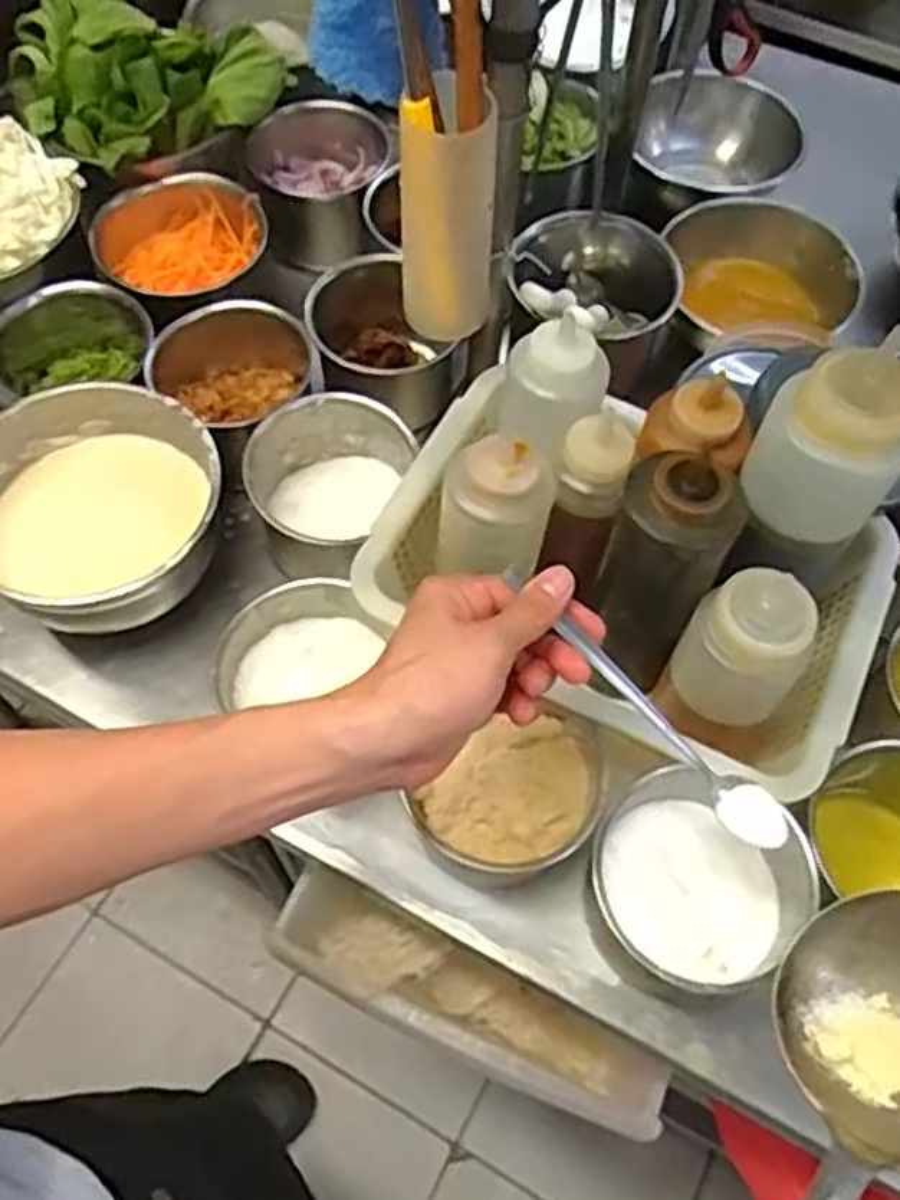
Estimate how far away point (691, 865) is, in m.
0.522
